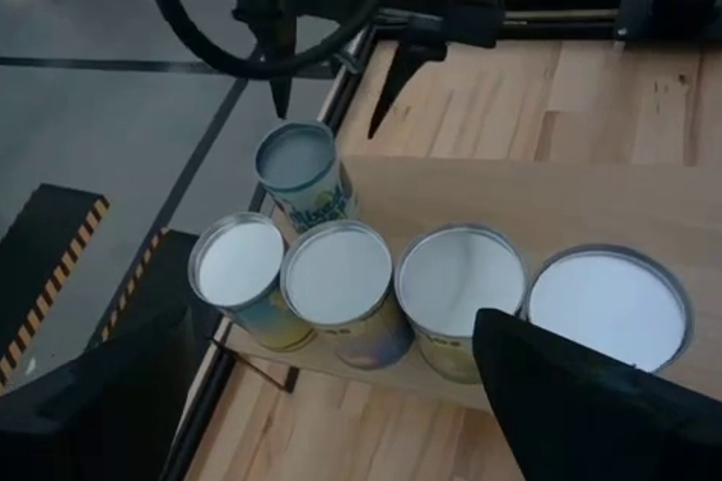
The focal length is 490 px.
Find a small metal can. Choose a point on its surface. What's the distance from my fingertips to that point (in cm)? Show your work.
Where the fingertips would meet: at (345, 335), depth ~ 11.0 cm
Small metal can: at (301, 174), depth ~ 35.5 cm
Forward = object depth - fingertip depth = 35.5 - 11.0 = 24.5 cm
Right of the fingertips ~ -0.9 cm
Down from the fingertips ~ -7.4 cm
Total distance = sqrt(forward**2 + right**2 + down**2) = sqrt(24.5**2 + (-0.9)**2 + (-7.4)**2) = 25.6 cm
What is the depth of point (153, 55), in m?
2.561
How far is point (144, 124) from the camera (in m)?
2.246
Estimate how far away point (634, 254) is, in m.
0.237
